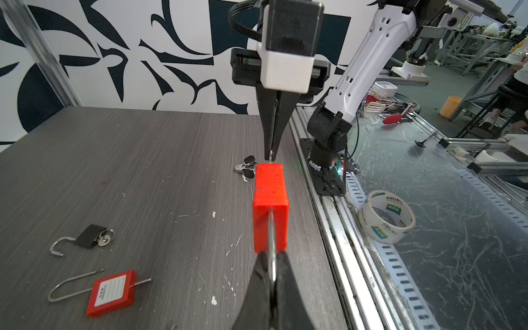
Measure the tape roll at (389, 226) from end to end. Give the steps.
Physical size ~ 9.8 cm
Edges: (371, 237), (400, 198)
Size in the image = sqrt((400 - 371)**2 + (237 - 198)**2) = 49 px
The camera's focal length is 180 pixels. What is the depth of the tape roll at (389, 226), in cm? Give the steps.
Distance from the camera = focal length * physical size / size in the image = 180 * 9.8 / 49 = 36.0 cm
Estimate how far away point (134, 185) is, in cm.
39.7
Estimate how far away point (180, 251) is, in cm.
31.3
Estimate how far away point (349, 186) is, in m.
0.457
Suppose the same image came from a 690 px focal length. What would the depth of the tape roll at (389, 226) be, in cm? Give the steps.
Distance from the camera = focal length * physical size / size in the image = 690 * 9.8 / 49 = 138.0 cm
